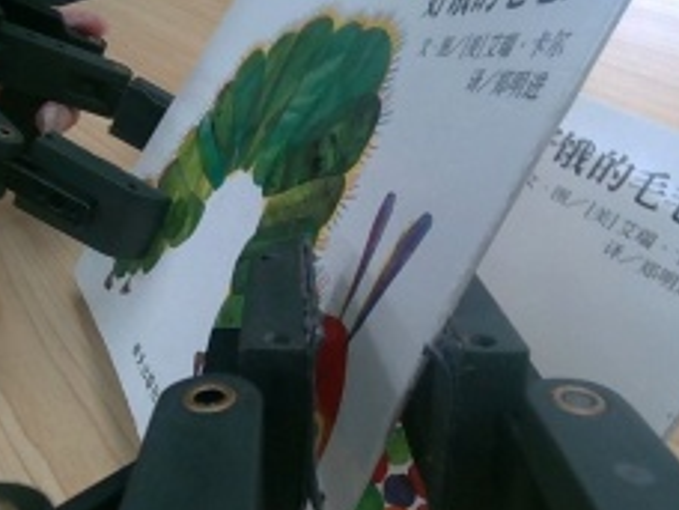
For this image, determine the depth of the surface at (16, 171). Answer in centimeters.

Roughly 17.1 centimeters from the viewpoint.

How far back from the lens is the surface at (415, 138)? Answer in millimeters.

98 millimeters or so.

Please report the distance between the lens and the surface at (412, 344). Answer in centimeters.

Approximately 8.2 centimeters.

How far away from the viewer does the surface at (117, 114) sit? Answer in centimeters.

Its depth is about 23.8 centimeters.

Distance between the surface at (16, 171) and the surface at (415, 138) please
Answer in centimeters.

My estimate is 12.3 centimeters.

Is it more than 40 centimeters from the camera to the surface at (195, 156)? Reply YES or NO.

NO.

